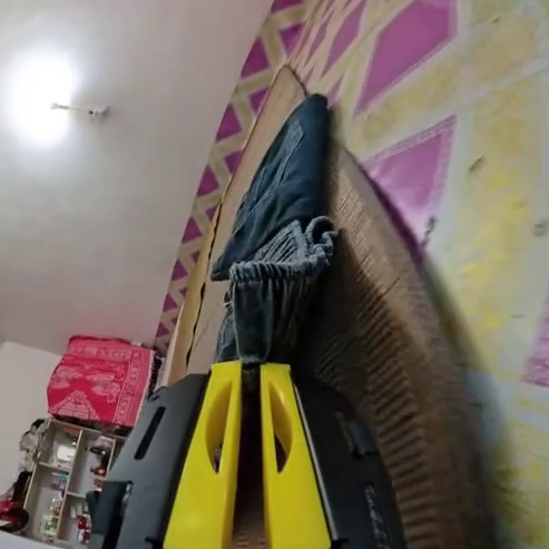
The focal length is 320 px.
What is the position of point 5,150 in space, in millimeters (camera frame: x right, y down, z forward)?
(-2088, -1171, 1977)

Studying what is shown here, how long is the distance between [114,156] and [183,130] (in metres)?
0.562

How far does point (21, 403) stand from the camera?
2958 mm

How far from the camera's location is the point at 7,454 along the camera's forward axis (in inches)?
95.97

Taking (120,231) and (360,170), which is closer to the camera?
(360,170)

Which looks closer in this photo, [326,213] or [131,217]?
[326,213]

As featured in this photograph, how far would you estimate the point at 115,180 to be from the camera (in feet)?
7.523

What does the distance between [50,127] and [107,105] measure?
1.647 feet

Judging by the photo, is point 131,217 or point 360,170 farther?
point 131,217

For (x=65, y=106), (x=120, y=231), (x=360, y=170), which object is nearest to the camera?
(x=360, y=170)

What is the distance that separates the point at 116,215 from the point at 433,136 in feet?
8.870

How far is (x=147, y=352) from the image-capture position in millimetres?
3422

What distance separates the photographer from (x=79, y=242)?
2.643m

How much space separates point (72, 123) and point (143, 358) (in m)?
2.530

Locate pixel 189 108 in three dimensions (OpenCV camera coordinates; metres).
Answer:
(-0.525, -1.120, 1.975)

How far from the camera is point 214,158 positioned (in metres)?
2.195

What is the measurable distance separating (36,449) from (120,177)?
115.47 inches

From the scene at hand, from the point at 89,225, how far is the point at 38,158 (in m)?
0.736

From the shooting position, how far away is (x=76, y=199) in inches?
93.25

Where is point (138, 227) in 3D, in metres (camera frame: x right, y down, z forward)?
(-1.131, -0.438, 2.586)

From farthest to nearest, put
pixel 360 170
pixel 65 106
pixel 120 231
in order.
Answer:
pixel 120 231
pixel 65 106
pixel 360 170

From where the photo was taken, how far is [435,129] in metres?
0.236

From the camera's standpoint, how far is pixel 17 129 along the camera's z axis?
189.6cm
